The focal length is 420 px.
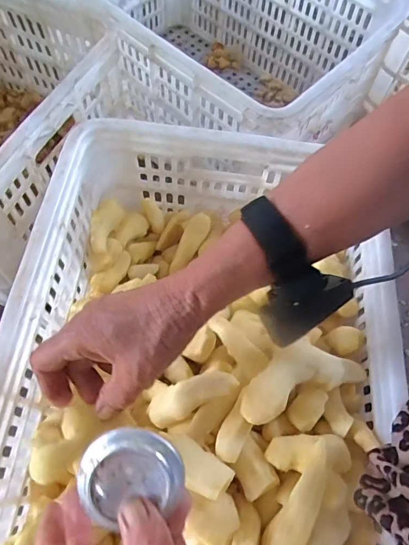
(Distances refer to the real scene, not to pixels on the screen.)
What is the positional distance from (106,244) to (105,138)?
0.13m

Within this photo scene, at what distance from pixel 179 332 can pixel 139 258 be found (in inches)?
11.94

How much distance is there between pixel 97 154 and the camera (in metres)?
0.51

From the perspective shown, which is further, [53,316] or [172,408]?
[53,316]

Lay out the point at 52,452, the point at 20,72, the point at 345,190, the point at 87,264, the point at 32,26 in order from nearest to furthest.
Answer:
the point at 345,190 → the point at 52,452 → the point at 87,264 → the point at 32,26 → the point at 20,72

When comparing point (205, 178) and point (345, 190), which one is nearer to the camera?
point (345, 190)

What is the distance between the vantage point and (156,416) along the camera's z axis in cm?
39.8

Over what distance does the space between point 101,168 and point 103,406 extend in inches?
12.42

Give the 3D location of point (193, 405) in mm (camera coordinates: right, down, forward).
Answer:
(-9, 118, 387)

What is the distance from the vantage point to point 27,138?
1.555ft

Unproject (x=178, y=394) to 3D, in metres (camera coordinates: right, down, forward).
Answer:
(-0.023, 0.110, 0.390)

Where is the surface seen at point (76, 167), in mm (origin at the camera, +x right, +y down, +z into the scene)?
(-141, -117, 470)

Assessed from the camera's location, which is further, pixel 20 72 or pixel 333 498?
pixel 20 72

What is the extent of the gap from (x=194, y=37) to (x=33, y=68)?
424 mm

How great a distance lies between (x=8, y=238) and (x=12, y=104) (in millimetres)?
377

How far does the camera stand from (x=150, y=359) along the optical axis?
0.969 feet

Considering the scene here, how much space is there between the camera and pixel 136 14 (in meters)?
0.88

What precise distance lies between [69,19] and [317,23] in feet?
1.45

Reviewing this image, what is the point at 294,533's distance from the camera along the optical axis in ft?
1.11

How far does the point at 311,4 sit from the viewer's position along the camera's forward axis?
28.46 inches

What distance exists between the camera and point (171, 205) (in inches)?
23.90

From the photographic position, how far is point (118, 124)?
18.63 inches

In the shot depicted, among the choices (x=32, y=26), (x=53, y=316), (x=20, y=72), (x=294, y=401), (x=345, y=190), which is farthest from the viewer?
(x=20, y=72)
